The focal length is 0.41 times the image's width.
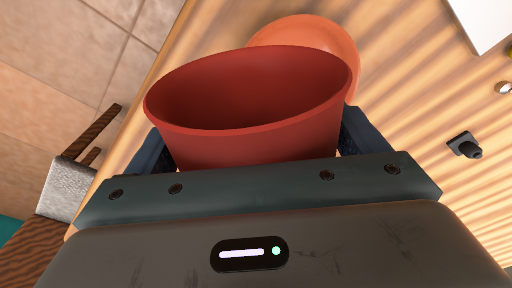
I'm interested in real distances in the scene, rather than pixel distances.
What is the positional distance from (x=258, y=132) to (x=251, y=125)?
0.108 m

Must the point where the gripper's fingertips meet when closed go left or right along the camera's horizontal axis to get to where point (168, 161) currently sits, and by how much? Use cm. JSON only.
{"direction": "left", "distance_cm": 4.7}

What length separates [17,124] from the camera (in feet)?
4.167

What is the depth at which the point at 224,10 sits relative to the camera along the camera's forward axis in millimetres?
286

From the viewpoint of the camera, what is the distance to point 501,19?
0.289 meters

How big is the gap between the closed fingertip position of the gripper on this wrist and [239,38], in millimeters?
191

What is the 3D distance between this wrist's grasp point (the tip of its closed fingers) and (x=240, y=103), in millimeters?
11

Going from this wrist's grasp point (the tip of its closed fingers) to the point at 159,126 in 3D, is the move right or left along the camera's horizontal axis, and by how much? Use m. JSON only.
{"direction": "left", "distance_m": 0.034}

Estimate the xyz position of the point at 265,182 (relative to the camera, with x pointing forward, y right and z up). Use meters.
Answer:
(0.072, 0.003, -0.013)

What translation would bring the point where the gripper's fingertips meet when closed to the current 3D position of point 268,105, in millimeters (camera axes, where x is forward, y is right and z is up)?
(4, 11, 2)

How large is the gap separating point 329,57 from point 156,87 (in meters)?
0.090

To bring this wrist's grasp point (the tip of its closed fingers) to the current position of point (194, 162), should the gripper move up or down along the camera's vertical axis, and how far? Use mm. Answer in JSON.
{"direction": "down", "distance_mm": 34}

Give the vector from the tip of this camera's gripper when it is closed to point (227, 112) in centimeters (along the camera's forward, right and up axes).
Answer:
(0.2, -2.0, -0.3)

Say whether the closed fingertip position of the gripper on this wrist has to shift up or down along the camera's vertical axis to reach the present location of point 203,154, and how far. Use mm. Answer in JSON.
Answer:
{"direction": "down", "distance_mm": 30}

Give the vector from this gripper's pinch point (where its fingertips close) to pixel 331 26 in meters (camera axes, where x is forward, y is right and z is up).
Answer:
(0.093, 0.089, 0.110)

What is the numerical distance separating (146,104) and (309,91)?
0.306 feet

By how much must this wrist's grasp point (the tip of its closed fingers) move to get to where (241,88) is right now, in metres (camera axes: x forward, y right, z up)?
(-0.004, -0.009, 0.013)

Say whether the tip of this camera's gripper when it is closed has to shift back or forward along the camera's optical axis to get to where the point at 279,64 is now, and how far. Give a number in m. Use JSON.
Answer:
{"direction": "back", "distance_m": 0.019}

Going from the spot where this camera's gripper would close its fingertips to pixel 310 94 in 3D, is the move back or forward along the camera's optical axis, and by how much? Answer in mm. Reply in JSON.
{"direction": "back", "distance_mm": 23}

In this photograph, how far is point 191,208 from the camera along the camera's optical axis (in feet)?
0.219
